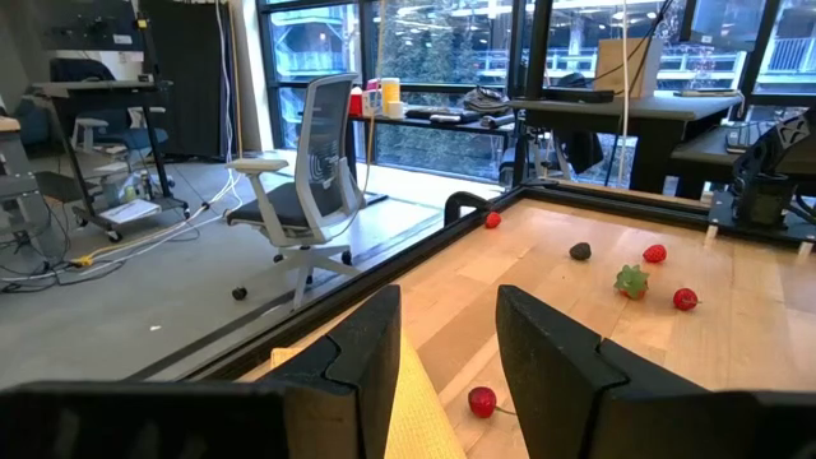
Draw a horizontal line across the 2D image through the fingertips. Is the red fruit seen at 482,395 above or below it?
Below.
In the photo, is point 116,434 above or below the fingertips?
Below.
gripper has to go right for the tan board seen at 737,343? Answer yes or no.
Yes.
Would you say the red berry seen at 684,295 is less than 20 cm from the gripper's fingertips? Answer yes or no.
No.
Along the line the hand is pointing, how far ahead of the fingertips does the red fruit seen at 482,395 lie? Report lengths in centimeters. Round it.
16
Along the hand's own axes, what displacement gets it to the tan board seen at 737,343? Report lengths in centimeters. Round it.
31 right, 18 down, 24 forward
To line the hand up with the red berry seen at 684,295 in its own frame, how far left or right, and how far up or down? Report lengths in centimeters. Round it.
29 right, 16 down
